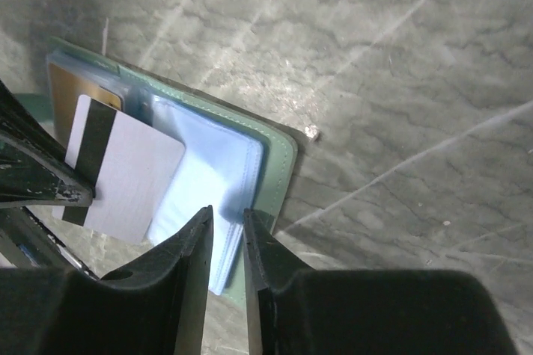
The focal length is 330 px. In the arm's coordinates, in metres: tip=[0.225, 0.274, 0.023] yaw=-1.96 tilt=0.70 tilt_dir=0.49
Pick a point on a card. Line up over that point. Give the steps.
Card: at (122, 155)
Spot straight below the gripper: (236, 207)
Error right in the picture ≈ -0.061 m
Error up in the picture ≈ 0.018 m
Picture right, in the arm's axes = (cos(yaw), sin(yaw)) = (cos(-1.96), sin(-1.96)) = (-0.379, -0.925)
Picture up, in the arm's axes = (-sin(yaw), cos(yaw)) = (0.925, -0.379)
Move = error right · picture right + error up · picture up = -0.061 · (-0.379, -0.925) + 0.018 · (0.925, -0.379) = (0.040, 0.050) m
Goal = tip + move = (0.225, 0.274) + (0.040, 0.050) = (0.265, 0.324) m
Distance to move = √(0.040² + 0.050²) = 0.064 m
Lined up before moving (within 0.02 m)? 0.064 ≥ 0.02, so no
